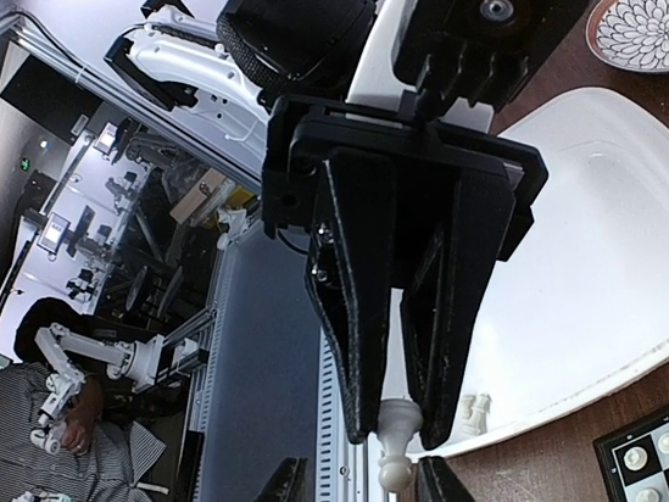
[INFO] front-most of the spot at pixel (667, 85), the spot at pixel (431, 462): The spot at pixel (431, 462).
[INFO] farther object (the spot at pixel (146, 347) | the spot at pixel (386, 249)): The spot at pixel (146, 347).
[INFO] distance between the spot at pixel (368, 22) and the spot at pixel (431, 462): 0.176 m.
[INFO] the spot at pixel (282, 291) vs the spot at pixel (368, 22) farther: The spot at pixel (282, 291).
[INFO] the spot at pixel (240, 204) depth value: 1.053 m.
